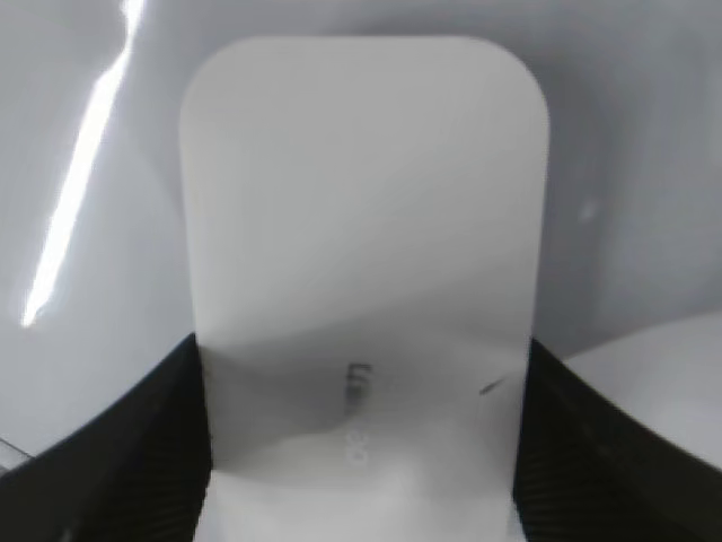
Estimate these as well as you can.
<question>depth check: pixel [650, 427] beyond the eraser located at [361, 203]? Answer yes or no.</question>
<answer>Yes</answer>
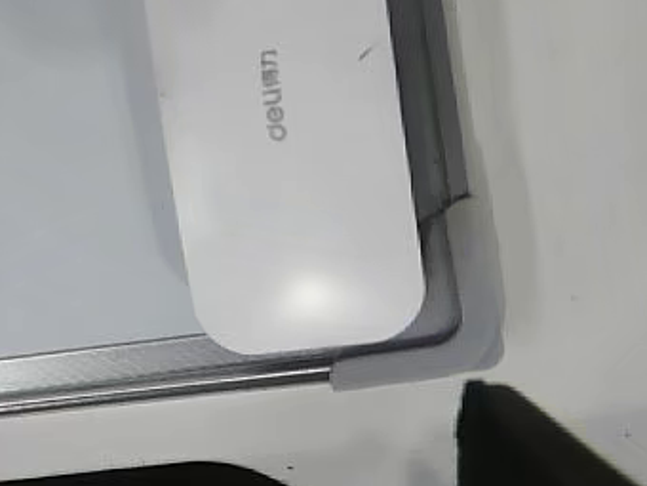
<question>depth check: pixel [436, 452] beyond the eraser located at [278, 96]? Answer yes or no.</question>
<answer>Yes</answer>
